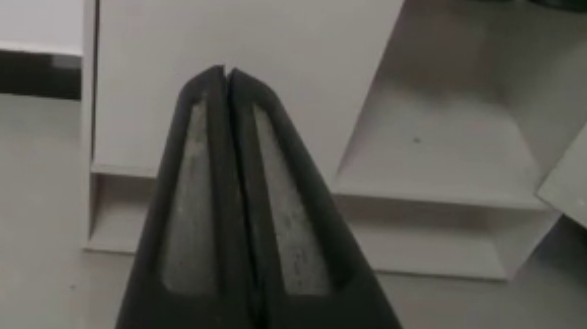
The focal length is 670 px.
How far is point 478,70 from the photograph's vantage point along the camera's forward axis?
100.6 cm

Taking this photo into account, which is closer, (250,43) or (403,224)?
(250,43)

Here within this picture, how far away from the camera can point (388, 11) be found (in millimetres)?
611

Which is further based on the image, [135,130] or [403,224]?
[403,224]

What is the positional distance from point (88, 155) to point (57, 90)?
1.099 feet

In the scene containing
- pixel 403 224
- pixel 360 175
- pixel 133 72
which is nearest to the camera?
pixel 133 72

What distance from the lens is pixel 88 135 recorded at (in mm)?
658

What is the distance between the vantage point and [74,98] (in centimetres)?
97.4

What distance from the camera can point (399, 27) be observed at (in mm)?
987

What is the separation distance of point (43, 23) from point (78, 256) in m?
0.338

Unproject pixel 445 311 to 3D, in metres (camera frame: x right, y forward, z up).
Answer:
(0.189, 0.913, -0.187)

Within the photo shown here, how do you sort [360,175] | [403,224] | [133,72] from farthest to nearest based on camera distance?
[403,224], [360,175], [133,72]

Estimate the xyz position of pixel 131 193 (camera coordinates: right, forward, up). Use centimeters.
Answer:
(-21.2, 84.4, -3.8)

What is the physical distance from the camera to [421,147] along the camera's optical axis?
0.877 meters

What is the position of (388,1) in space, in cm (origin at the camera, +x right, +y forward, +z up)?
(8.2, 60.3, 14.6)

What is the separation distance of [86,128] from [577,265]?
731 mm

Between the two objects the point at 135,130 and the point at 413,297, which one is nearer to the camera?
the point at 135,130

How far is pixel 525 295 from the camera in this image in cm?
96.4

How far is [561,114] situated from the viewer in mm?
855

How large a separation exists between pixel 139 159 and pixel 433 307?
0.445 metres

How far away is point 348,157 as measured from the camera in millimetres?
832

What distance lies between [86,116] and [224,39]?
163 millimetres

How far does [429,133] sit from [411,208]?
136mm
